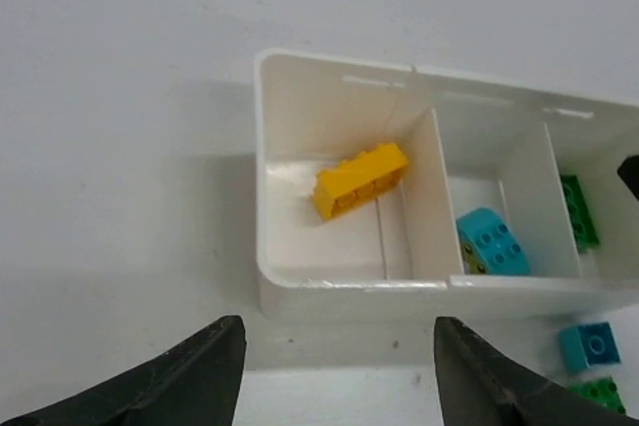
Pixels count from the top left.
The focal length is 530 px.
To line up with the cyan lego at <589, 343>, the gripper should sidestep right.
In image coordinates, the gripper lies on the following side of the green lego at <587, 239>: left.
Moving the cyan lego at <589, 343> over to the yellow lego at <347, 185> requires a horizontal shift in the frame to the left.
In image terms, the vertical direction the cyan lego at <589, 343> must move to reach the green lego at <587, 239> is up.
